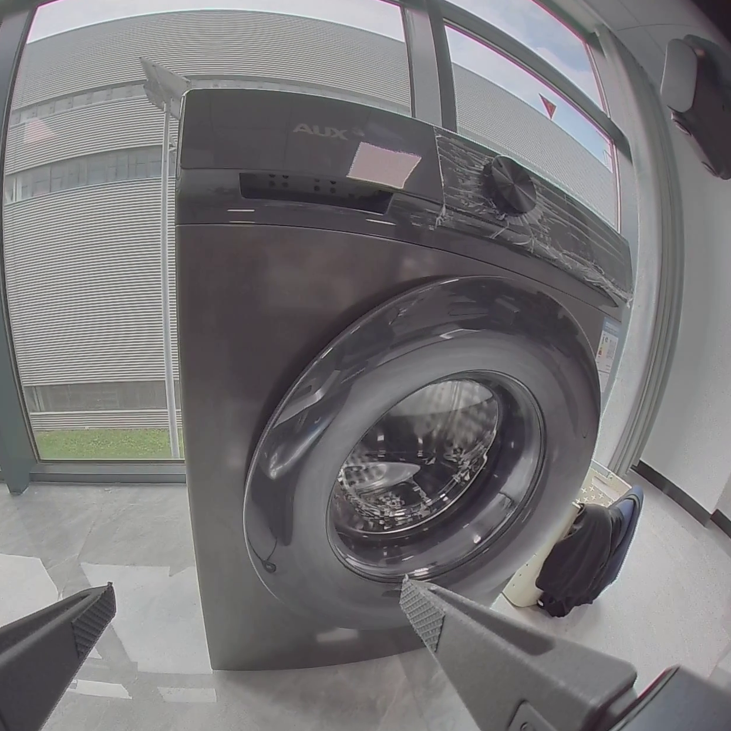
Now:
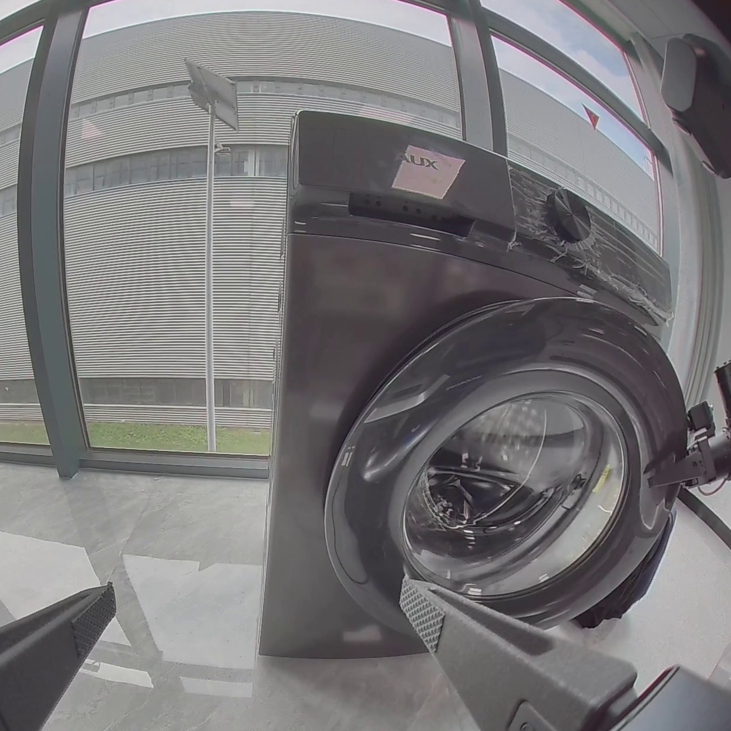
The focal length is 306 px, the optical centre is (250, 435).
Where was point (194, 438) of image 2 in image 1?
[144, 446]
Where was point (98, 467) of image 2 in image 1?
[49, 480]
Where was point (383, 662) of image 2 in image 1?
[343, 669]
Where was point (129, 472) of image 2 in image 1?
[80, 484]
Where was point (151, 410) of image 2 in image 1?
[99, 419]
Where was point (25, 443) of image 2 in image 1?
out of view
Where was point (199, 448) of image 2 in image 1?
[151, 455]
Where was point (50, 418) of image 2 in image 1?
out of view
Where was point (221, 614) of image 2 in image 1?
[173, 628]
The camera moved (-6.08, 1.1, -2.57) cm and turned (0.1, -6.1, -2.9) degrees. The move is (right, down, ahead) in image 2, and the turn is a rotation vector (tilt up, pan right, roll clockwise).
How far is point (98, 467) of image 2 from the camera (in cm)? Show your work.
In image 1: (49, 480)
Lens distortion: too large to triangulate
Estimated depth ≈ 117.2 cm
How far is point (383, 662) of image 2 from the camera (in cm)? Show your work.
In image 1: (343, 669)
Lens distortion: too large to triangulate
Estimated depth ≈ 52.2 cm
